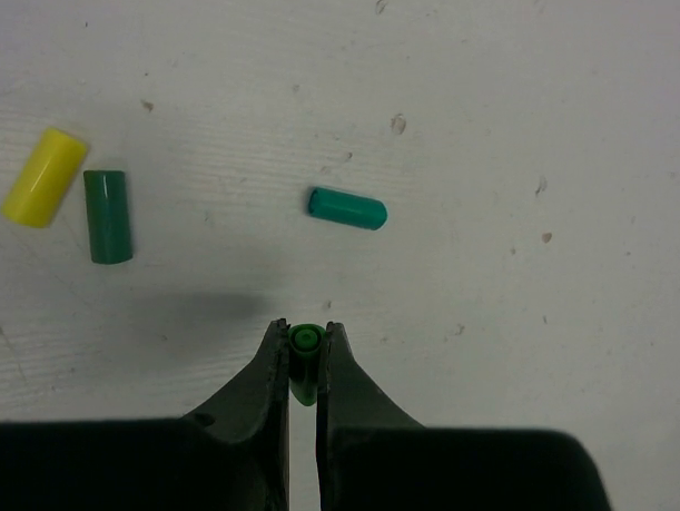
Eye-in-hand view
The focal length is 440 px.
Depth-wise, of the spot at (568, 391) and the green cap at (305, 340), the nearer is the green cap at (305, 340).
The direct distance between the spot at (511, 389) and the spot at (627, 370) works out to 10.1 cm.
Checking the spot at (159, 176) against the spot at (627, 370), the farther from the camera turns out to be the spot at (627, 370).
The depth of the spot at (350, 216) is 17.5 cm.
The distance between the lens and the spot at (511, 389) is 23.9 cm.
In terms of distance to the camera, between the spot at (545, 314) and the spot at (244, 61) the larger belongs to the spot at (545, 314).
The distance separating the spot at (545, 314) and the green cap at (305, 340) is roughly 17.1 cm.
